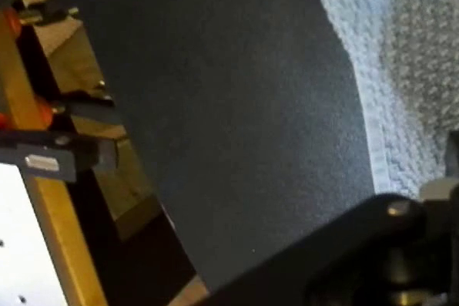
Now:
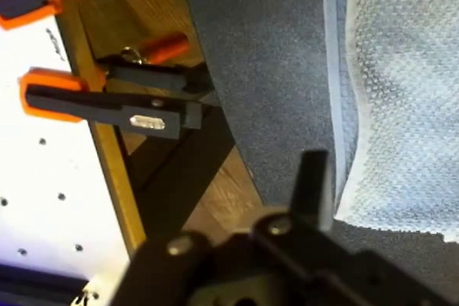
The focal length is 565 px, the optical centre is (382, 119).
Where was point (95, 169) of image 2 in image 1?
[28, 213]
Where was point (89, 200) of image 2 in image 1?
[26, 247]
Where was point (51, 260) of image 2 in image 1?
out of view
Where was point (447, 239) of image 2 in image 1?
out of view
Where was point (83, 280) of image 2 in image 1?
out of view
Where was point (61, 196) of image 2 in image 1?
[0, 242]
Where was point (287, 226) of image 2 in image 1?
on the gripper
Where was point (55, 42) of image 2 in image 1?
out of view
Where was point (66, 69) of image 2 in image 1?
out of view
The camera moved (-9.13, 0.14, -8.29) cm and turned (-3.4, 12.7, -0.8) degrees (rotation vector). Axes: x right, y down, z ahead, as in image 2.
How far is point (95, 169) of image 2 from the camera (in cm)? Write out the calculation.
Match in image 1: (28, 213)
Lens distortion: small
Corrected for the turn = (28, 213) rotated by (3.4, -12.7, 0.8) degrees = (-175, 187)
Shift in x = -175 - 95 = -270 px
Pixels from centre = -175 - 382 = -557 px
Depth = (focal length × move right - pixels from centre × move ahead) / shift = (565 × (-9.13) - (-557) × (-8.29)) / (-270) = (-5158.45 - 4617.53) / (-270) = -9775.98 / (-270) = 36.2 cm
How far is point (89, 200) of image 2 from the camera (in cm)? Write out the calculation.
Match in image 1: (26, 247)
Lens distortion: small
Corrected for the turn = (26, 247) rotated by (3.4, -12.7, 0.8) degrees = (-177, 226)
Shift in x = -177 - 89 = -266 px
Pixels from centre = -177 - 382 = -559 px
Depth = (focal length × move right - pixels from centre × move ahead) / shift = (565 × (-9.13) - (-559) × (-8.29)) / (-266) = (-5158.45 - 4634.11) / (-266) = -9792.56 / (-266) = 36.8 cm
